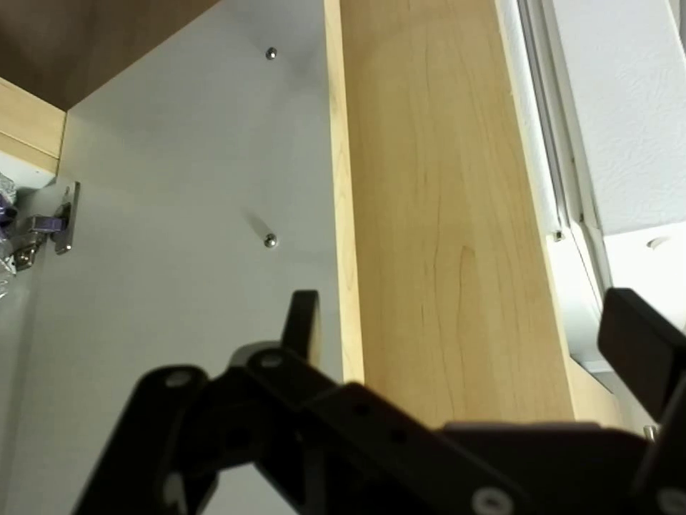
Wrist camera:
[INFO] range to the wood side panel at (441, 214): 30.6 centimeters
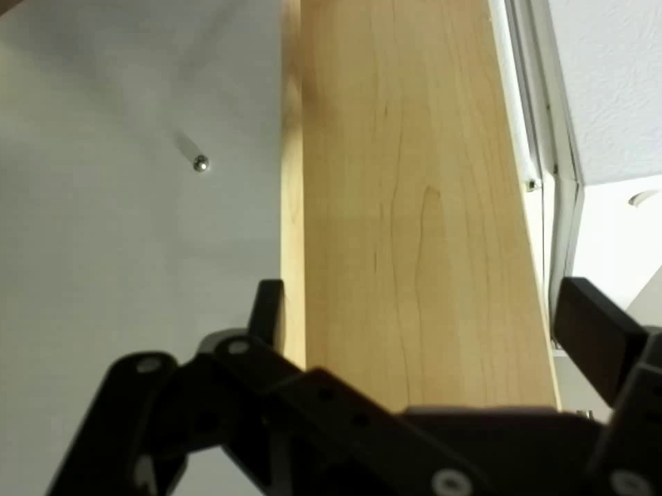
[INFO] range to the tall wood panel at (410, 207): 24.7 centimeters
